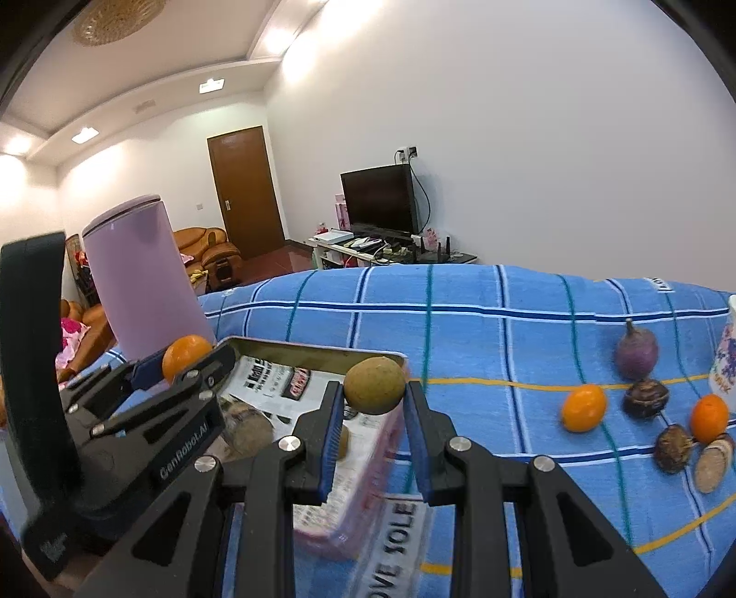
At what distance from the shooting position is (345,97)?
1.82 meters

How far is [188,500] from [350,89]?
8.223 ft

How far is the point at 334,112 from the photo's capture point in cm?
203.2

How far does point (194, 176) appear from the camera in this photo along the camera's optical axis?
10.340ft

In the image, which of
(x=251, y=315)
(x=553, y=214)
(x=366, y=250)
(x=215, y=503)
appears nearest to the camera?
(x=215, y=503)

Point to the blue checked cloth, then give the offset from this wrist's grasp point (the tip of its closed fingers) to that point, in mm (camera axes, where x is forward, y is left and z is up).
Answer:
(483, 341), offset (133, -108, 13)

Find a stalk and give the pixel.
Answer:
(629, 325)

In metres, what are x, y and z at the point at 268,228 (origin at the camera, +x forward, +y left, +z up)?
(4.063, 1.619, 1.386)

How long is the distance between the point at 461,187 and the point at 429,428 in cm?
157.9

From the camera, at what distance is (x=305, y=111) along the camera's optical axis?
240.1cm

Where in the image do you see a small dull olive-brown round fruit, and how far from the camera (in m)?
(375, 385), 0.113 m

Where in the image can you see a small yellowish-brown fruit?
(343,443)

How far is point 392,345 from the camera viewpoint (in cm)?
28.4

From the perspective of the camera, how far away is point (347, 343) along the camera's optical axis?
297 millimetres

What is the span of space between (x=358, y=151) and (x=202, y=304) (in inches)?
80.60

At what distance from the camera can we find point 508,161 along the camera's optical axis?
1.09 m

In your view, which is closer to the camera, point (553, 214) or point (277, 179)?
point (553, 214)

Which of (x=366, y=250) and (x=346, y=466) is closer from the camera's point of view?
(x=346, y=466)

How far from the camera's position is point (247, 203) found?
147.66 inches

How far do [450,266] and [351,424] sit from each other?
0.20 meters

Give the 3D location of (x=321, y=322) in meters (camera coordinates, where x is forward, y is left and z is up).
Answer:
(0.316, 0.057, -0.006)

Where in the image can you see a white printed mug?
(726, 359)
